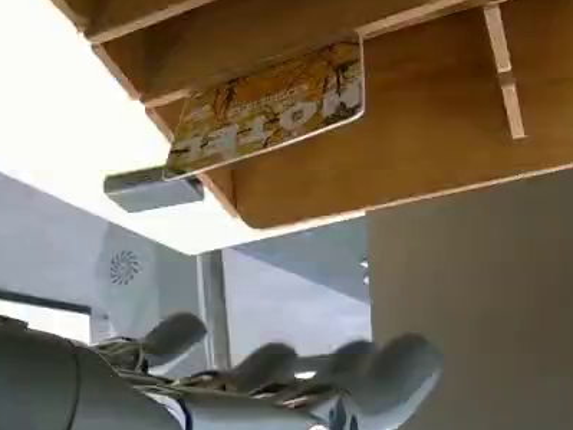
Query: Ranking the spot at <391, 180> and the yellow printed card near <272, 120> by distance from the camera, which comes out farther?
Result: the spot at <391, 180>
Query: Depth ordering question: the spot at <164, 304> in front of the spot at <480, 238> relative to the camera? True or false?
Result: false
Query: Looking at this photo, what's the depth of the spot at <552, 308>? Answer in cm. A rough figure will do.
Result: 30 cm
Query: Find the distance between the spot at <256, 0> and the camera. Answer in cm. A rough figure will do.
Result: 19 cm
